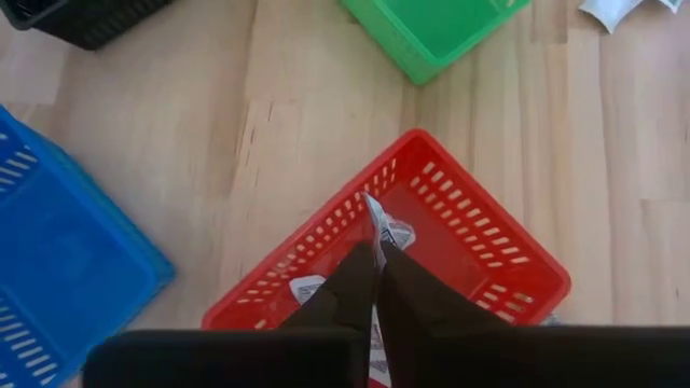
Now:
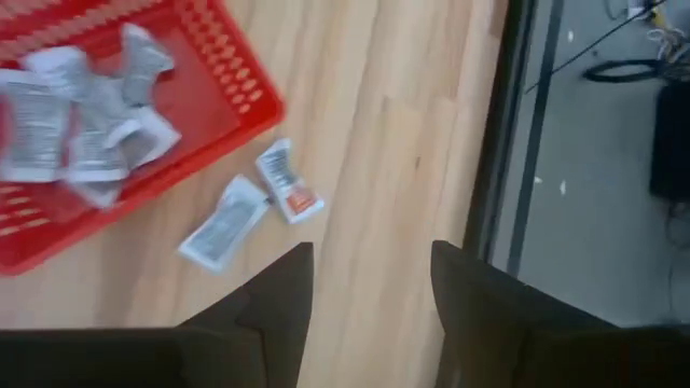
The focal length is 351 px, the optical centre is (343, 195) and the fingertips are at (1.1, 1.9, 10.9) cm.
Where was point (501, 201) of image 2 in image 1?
out of view
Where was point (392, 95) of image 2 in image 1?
[652, 198]
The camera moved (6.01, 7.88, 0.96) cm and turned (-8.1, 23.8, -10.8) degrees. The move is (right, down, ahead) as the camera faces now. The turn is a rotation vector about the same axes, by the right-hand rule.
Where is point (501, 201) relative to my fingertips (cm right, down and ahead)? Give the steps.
In image 1: out of view, so can't triangulate
Depth ≈ 31.0 cm
Right of the camera ≈ 14.1 cm
Down from the camera ≈ 0.4 cm
From the fingertips = (right, down, depth) - fingertips = (14.1, 0.4, 31.0) - (1.1, 1.9, 10.9) = (13.0, -1.5, 20.1) cm
Between the fingers? no
